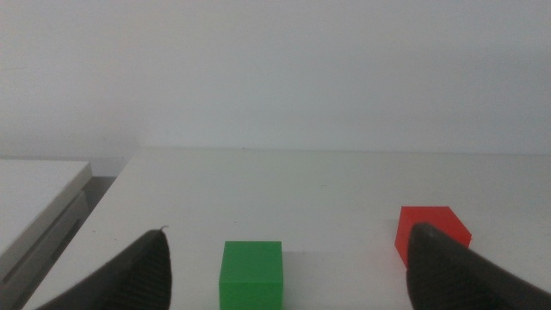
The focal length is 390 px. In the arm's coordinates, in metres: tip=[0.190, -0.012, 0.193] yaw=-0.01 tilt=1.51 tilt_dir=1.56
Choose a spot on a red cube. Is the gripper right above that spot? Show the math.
Red cube: at (424, 215)
Spot straight below the gripper: below the picture
Gap right in the picture ≈ 0.151 m
Gap up in the picture ≈ 0.229 m
Picture right, in the arm's axes = (cos(yaw), sin(yaw)) = (cos(-0.01), sin(-0.01)) = (1.000, -0.010)
Picture up, in the arm's axes = (-sin(yaw), cos(yaw)) = (0.010, 1.000)
Move = gap right · picture right + gap up · picture up = 0.151 · (1.000, -0.010) + 0.229 · (0.010, 1.000) = (0.153, 0.227) m
Goal = tip + move = (0.190, -0.012) + (0.153, 0.227) = (0.343, 0.215) m
Length of the move = √(0.153² + 0.227²) = 0.274 m
Lined up (within 0.02 m)? 0.274 ≥ 0.02, so no
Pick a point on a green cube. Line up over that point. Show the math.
Green cube: at (250, 275)
Spot straight below the gripper: below the picture
Gap right in the picture ≈ -0.017 m
Gap up in the picture ≈ 0.142 m
Picture right, in the arm's axes = (cos(yaw), sin(yaw)) = (cos(-0.01), sin(-0.01)) = (1.000, -0.010)
Picture up, in the arm's axes = (-sin(yaw), cos(yaw)) = (0.010, 1.000)
Move = gap right · picture right + gap up · picture up = -0.017 · (1.000, -0.010) + 0.142 · (0.010, 1.000) = (-0.016, 0.142) m
Goal = tip + move = (0.190, -0.012) + (-0.016, 0.142) = (0.174, 0.130) m
Length of the move = √((-0.016)² + 0.142²) = 0.143 m
Lined up before moving (within 0.02 m)? 0.143 ≥ 0.02, so no
